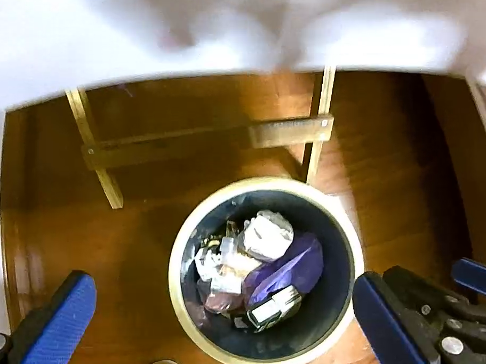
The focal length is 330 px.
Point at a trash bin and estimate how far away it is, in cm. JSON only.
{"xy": [294, 342], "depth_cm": 39.4}
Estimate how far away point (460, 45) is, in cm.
11.3
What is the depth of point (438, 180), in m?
0.660
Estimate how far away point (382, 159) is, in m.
0.668
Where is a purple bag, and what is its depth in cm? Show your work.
Location: (300, 267)
Edges: (249, 306), (321, 248)
Apparent span = sqrt((321 - 249)^2 + (306 - 248)^2) = 92 px
Physical span ≈ 13.9 cm
Distance from the camera = focal length * physical span / apparent span = 330 * 13.9 / 92 = 49.9 cm
